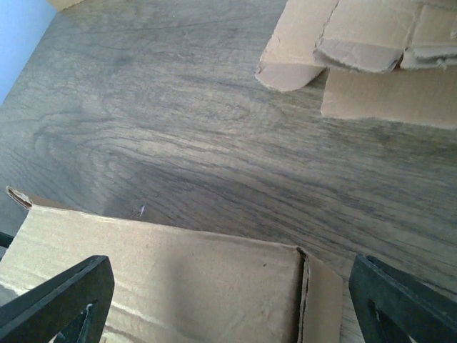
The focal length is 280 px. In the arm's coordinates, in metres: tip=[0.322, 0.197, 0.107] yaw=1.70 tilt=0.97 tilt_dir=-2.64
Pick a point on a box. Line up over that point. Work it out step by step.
Box: pixel (189, 286)
Spot straight below the gripper: (240, 273)
Offset right in the image ≈ -0.022 m
Offset up in the image ≈ -0.003 m
Image right, in the arm's axes = (cos(yaw), sin(yaw)) = (cos(1.70), sin(1.70)) = (-0.129, 0.992)
Image up, in the arm's axes = (-sin(yaw), cos(yaw)) = (-0.992, -0.129)
Move = offset right * image right + offset up * image up = -0.022 * (-0.129, 0.992) + (-0.003) * (-0.992, -0.129) = (0.006, -0.021) m
New position = tip + move = (0.322, 0.197) + (0.006, -0.021) = (0.328, 0.176) m
Length of the move = sqrt(0.006^2 + (-0.021)^2) = 0.022 m
Already lined up (within 0.02 m)? 0.022 >= 0.02, so no
